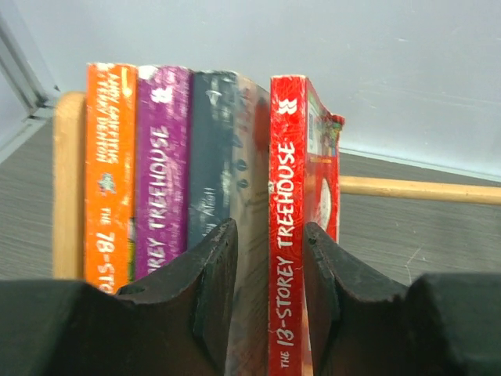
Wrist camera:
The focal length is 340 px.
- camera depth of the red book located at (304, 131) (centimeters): 13.7
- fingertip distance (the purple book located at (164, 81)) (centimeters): 7.9
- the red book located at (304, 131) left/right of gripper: right
